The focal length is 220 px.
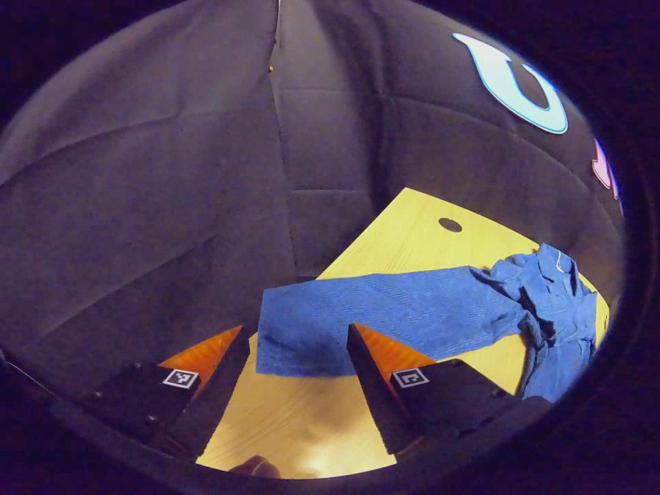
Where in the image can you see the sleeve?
(386, 313)

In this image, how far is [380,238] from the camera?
1.239 feet

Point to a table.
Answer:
(407, 234)

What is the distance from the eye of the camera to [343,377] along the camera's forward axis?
0.178 meters

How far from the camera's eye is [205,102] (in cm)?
31.3

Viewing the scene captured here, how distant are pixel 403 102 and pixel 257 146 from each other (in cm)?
39.9

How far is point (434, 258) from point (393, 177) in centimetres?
34.4

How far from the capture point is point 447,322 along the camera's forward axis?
23.3cm

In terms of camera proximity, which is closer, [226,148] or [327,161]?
[226,148]

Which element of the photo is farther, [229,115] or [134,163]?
[229,115]

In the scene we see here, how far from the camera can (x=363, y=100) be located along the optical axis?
0.460m

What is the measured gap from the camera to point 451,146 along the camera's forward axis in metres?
0.430

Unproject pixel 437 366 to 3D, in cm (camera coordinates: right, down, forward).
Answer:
(5.5, 6.3, 8.2)

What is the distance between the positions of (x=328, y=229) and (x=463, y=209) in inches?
17.13

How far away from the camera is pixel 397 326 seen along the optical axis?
0.756 ft

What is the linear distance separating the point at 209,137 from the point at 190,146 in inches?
1.95

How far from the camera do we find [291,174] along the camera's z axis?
596mm

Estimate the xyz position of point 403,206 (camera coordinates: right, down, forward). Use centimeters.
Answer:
(17.3, -10.7, 48.6)
